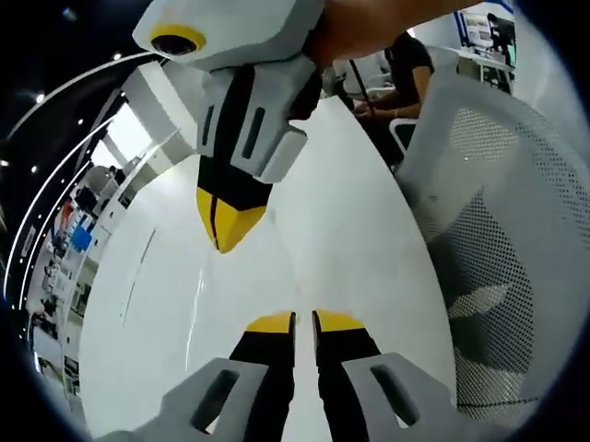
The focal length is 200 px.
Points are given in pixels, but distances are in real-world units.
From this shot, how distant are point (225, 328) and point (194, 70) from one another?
4.69 meters

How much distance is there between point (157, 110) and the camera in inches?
107.19

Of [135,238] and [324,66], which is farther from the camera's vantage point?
[135,238]

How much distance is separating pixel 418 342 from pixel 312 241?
16.9 centimetres

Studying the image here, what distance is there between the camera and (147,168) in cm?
221.5

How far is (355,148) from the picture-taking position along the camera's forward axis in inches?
13.31

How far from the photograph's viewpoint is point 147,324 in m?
0.24

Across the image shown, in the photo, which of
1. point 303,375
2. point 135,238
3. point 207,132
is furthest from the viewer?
point 135,238

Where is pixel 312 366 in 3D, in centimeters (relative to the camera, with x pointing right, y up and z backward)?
(1.2, -13.9, -15.0)

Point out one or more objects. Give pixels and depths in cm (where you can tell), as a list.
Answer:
- seated person (406, 64)
- white mesh chair (508, 229)
- broad white worktop (341, 229): 24.0 cm

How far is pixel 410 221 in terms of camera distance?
0.689ft

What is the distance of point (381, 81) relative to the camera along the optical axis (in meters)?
1.25

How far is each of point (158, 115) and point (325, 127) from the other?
170.89 inches

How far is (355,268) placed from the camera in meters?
0.20

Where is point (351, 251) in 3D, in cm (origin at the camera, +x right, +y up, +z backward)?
(5.8, -3.4, -21.6)

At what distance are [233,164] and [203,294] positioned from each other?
9.00 inches

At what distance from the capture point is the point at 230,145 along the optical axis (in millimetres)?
113

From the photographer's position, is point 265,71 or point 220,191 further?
point 220,191
